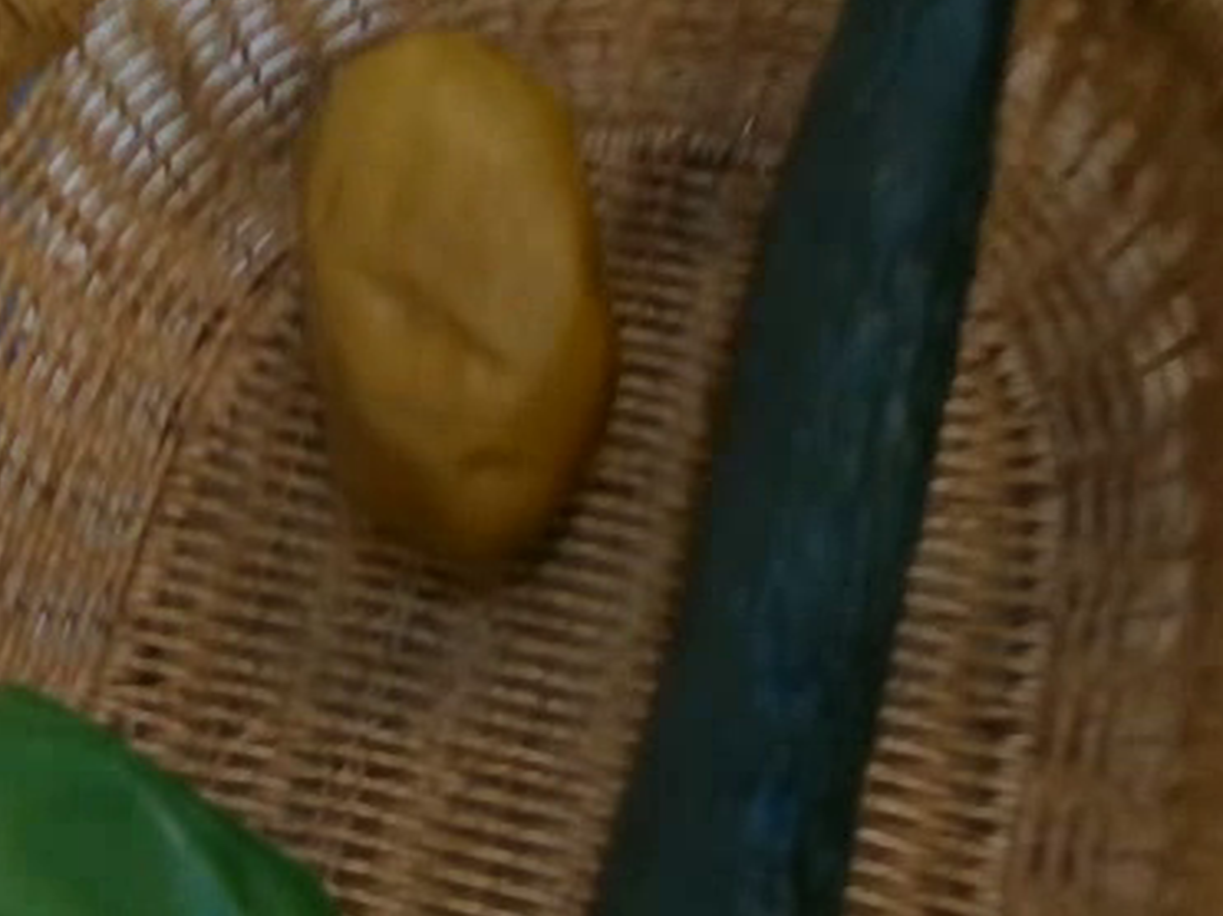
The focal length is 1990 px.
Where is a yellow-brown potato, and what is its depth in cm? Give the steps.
Position in the image: (456, 304)
Edges: (412, 34), (499, 557)
Apparent size = sqrt((499 - 412)^2 + (557 - 34)^2) = 530 px
Actual size: about 9.0 cm
Depth = focal length * actual size / apparent size = 1990 * 9.0 / 530 = 33.8 cm
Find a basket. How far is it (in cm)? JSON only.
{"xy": [11, 443], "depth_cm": 37.5}
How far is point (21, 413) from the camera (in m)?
0.38
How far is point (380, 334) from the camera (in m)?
0.33
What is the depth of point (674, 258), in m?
0.39
